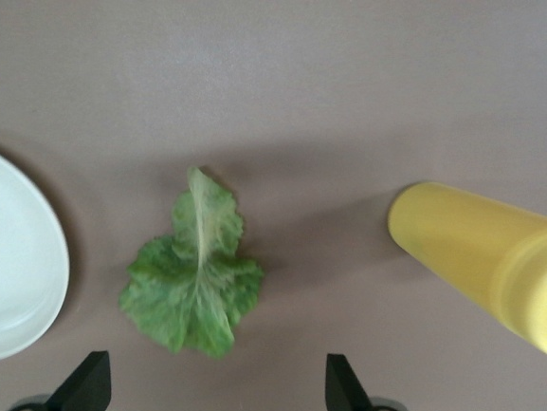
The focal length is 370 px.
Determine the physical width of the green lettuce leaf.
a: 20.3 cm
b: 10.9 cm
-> b
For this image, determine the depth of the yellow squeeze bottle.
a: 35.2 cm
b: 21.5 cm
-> b
